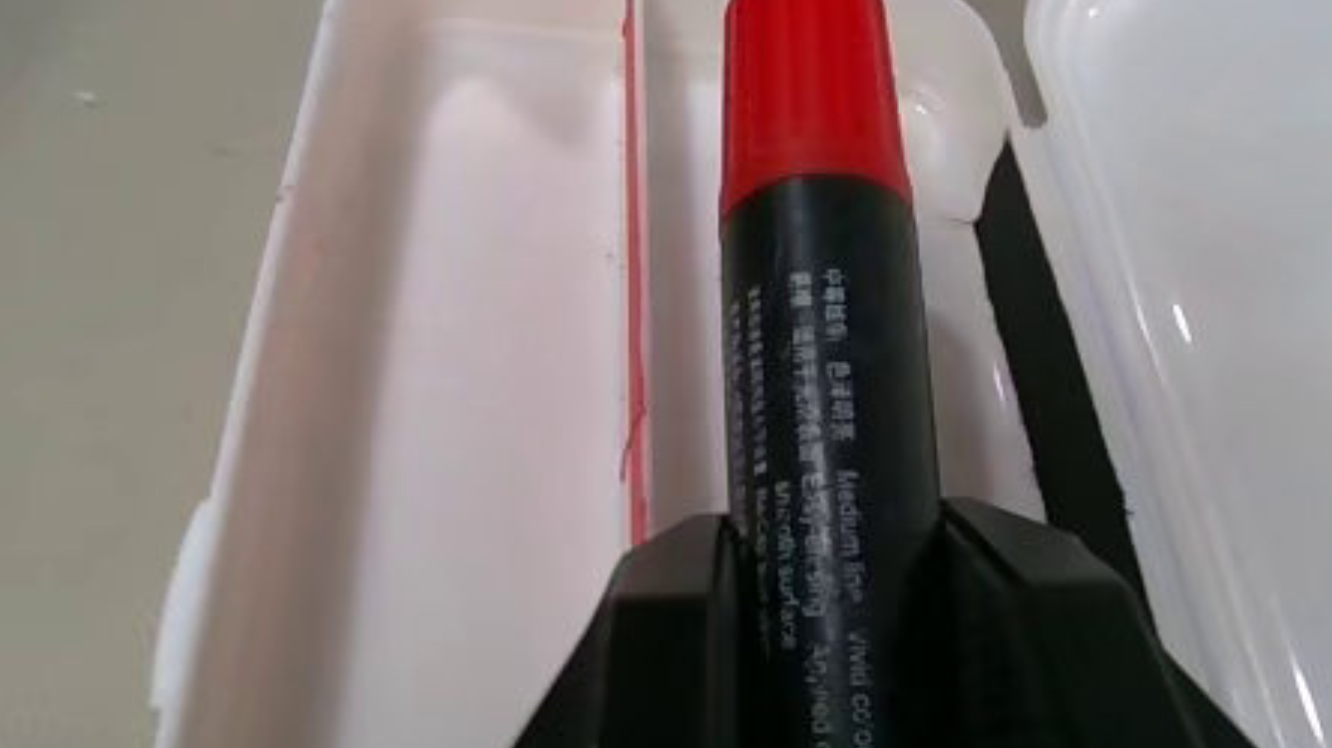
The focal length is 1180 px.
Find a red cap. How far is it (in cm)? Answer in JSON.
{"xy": [809, 106], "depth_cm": 10.8}
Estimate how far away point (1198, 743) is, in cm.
6.5
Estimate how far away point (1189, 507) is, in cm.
12.1
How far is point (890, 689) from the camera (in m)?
0.08
